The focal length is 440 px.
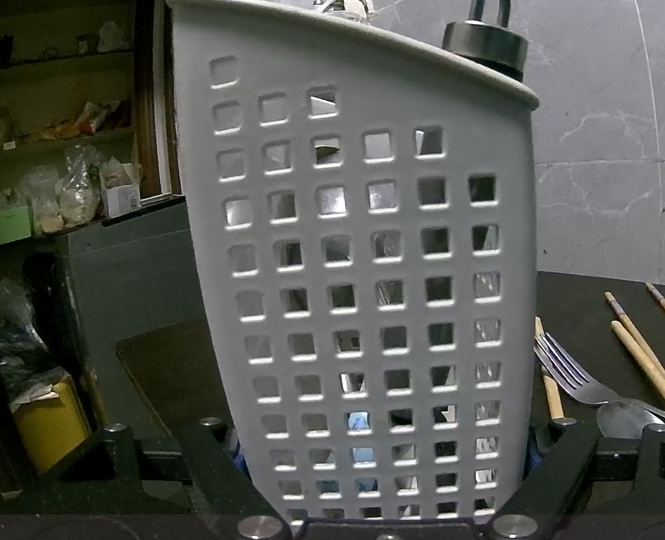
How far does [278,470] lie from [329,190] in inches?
2.56

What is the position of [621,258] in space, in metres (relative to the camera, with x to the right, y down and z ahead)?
(0.334, -0.018, 0.428)

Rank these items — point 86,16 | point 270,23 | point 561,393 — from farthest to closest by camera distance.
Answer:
point 86,16
point 561,393
point 270,23

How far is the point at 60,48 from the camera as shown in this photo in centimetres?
145.0

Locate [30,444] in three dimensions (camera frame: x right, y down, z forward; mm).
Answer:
(-1043, 557, 1125)

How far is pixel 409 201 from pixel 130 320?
1.049 meters

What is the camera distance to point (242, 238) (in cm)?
8.5

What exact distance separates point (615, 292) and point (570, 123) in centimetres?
21.0

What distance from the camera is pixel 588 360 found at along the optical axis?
0.255 meters

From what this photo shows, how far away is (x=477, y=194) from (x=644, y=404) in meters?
0.196

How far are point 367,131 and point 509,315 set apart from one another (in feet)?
0.150

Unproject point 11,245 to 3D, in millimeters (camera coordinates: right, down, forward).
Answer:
(-1277, -113, 1380)

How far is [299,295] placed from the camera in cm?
9.1

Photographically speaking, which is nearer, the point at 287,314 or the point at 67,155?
the point at 287,314

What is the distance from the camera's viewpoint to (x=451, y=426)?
0.296 feet

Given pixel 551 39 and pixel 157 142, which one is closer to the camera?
pixel 551 39

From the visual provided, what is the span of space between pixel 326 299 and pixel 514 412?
0.048 meters

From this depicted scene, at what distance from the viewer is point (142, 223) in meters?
0.983

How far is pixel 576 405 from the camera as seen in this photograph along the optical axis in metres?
0.203

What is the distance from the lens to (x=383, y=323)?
0.087 m

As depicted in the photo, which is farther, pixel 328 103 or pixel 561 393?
pixel 561 393

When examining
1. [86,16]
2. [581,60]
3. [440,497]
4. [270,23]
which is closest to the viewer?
[270,23]

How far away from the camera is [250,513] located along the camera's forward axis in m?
0.064
